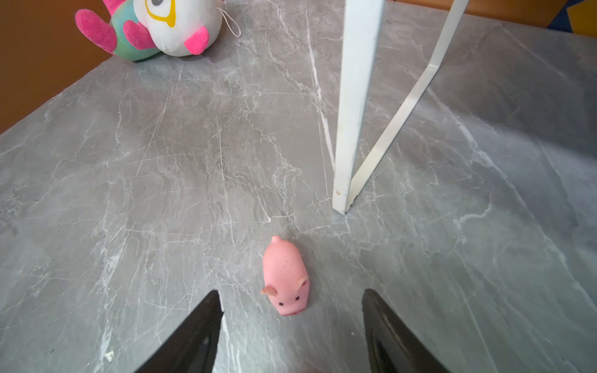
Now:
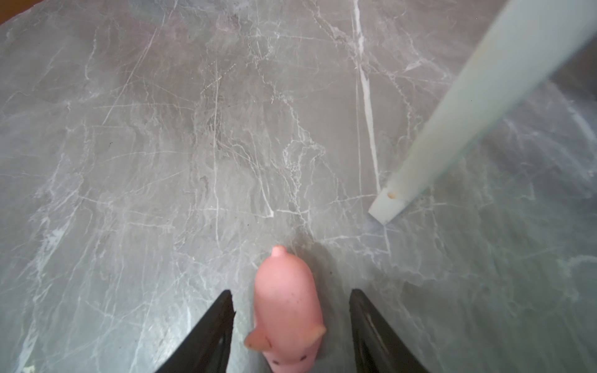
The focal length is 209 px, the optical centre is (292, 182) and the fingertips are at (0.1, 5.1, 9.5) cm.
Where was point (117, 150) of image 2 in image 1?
[151, 192]
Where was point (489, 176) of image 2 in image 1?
[409, 173]
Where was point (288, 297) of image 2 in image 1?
[284, 264]
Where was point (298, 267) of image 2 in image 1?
[289, 246]
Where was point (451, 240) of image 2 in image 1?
[388, 218]
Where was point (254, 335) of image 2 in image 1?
[266, 288]
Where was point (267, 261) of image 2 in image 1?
[269, 247]
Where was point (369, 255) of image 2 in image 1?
[336, 236]
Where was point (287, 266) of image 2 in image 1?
[282, 246]
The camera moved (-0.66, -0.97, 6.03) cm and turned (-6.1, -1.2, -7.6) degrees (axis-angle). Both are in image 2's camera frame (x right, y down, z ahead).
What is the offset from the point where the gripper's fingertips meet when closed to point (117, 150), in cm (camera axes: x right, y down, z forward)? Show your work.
Match in image 1: (151, 192)
Lens distortion: small
Without the rotation = (151, 192) rotated by (6.1, 1.2, 7.6) degrees = (158, 151)
Parallax in x = 158 − 117 = 41 px
Pixels from centre = 158 − 292 = -134 px
Depth = (focal length × move right − pixels from centre × move ahead) ÷ parallax = (209 × (-0.66) − (-134) × 6.03) ÷ 41 = (-137.94 − (-808.02)) ÷ 41 = 670.08 ÷ 41 = 16.3 cm
Right of the camera ≈ -13.6 cm
Down from the camera ≈ -2.3 cm
Offset = (right, down, depth) − fingertips = (-13.6, -2.3, 16.3) − (0.1, 5.1, 9.5) = (-13.7, -7.4, 6.8) cm
Would the fingertips close on that exact spot? no
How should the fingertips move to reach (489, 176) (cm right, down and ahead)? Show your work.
Match in image 1: (409, 173)
Lens distortion: small
Without the rotation = (409, 173) rotated by (6.1, 1.2, 7.6) degrees = (417, 167)
Parallax in x = 417 − 489 = -72 px
Pixels from centre = 417 − 292 = 125 px
Depth = (focal length × move right − pixels from centre × move ahead) ÷ parallax = (209 × (-0.66) − 125 × 6.03) ÷ (-72) = (-137.94 − 753.75) ÷ (-72) = -891.69 ÷ (-72) = 12.4 cm
Right of the camera = (x − centre x) × depth ÷ focal length = (489 − 292) × 12.4 ÷ 209 = 11.7 cm
Down from the camera = (y − centre y) × depth ÷ focal length = (176 − 182) × 12.4 ÷ 209 = -0.4 cm
Offset = (right, down, depth) − fingertips = (11.7, -0.4, 12.4) − (0.1, 5.1, 9.5) = (11.6, -5.5, 2.9) cm
Would the fingertips close on that exact spot? no
